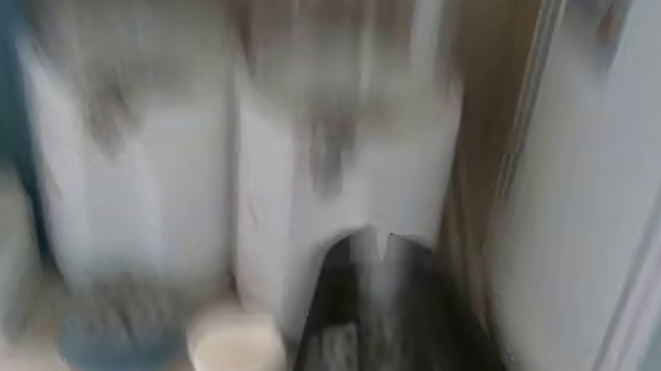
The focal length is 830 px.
Looking at this photo, what's the depth of the point at [286, 288]?
(1) 75.6 centimetres (2) 33.2 centimetres (3) 22.0 centimetres (4) 50.1 centimetres
1
Tell me how far into the scene the cup located at [234, 369] sits, measured from the camera.
(1) 129.0 centimetres (2) 32.1 centimetres (3) 16.0 centimetres (4) 64.4 centimetres
4
how far away is the point at [61, 125] from the camera in this shot
(1) 73.5 centimetres (2) 116.0 centimetres (3) 183.0 centimetres
1
Which sits further from the lens, the point at [332, 212] or the point at [235, 233]?
(1) the point at [332, 212] (2) the point at [235, 233]
2
Which of the point at [397, 42] and the point at [634, 27] is at the front, depth-wise?
(1) the point at [397, 42] (2) the point at [634, 27]
2
Along the viewing direction, how far away is the point at [240, 143]?
(1) 76.2 centimetres (2) 24.1 centimetres (3) 42.8 centimetres (4) 13.5 centimetres
1
What is the distance between the cup located at [234, 369] and the point at [634, 27], measured point to point?
(1) 37.9 centimetres (2) 114.1 centimetres (3) 198.0 centimetres (4) 65.7 centimetres
1
